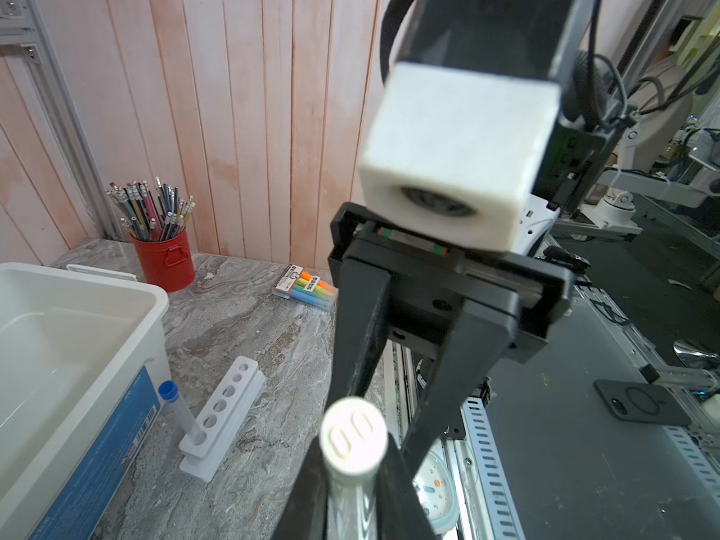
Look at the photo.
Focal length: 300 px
Could you tell me how far apart pixel (9, 423) and the rack located at (224, 398) really are? 28.0 centimetres
Estimate the distance between the camera and the rack located at (224, 398). 41.5 centimetres
Is pixel (9, 423) nearer to the camera than pixel (351, 193), or the other way round? Pixel (9, 423)
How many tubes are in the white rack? There is one tube in the white rack.
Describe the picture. A black robot gripper holds a white-capped tube over a grey marbled table with a white rack, a large white bin, a red bucket of pencils and a pack of colourful markers, with pinkish wood panelling behind.
For this image, determine the depth of pixel (618, 51). 52.9 centimetres
